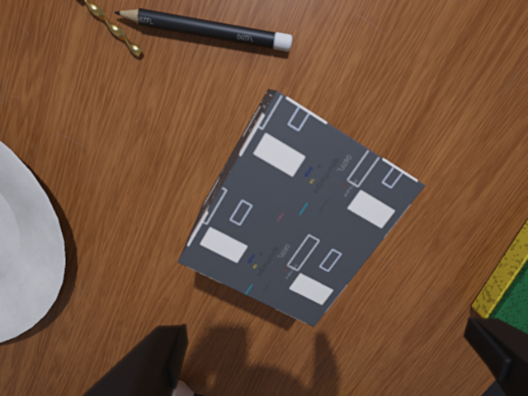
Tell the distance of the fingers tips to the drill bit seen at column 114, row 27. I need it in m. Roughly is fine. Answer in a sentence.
The distance separating the drill bit seen at column 114, row 27 from the fingertips is 0.22 m.

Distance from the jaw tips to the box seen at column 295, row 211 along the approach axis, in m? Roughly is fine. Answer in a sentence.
The box seen at column 295, row 211 lies ahead of the gripper tips, along the gripper axis, by 0.08 m.

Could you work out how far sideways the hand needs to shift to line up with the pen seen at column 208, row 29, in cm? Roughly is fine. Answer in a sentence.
The lateral move that lines the hand up with the pen seen at column 208, row 29 is 5 cm left.

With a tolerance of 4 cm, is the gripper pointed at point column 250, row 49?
No.

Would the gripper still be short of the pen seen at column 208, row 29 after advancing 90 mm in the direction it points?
Yes.

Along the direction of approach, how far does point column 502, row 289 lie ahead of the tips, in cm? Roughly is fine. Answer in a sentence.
The approach-axis offset between the TCP and point column 502, row 289 is 15 cm.

